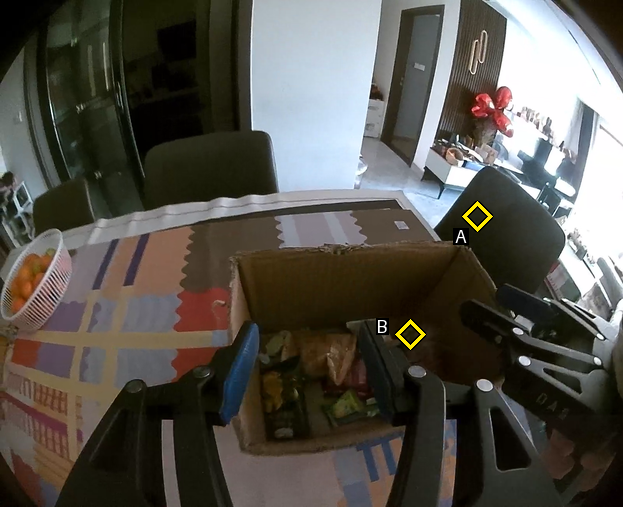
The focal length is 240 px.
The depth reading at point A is 59.8cm.
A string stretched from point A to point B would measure 55.1cm.
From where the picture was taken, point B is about 28.9cm away.
